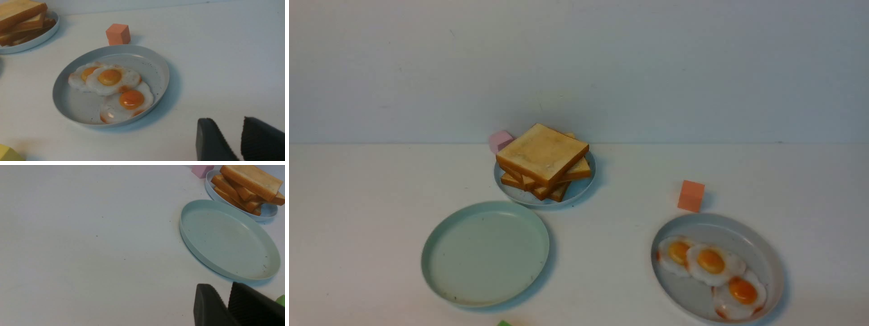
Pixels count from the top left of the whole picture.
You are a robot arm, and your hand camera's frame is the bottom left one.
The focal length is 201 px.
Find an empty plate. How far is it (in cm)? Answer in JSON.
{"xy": [227, 238], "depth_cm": 36.4}
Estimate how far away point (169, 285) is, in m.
0.26
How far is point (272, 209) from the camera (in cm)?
48.6
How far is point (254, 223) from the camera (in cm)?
39.8
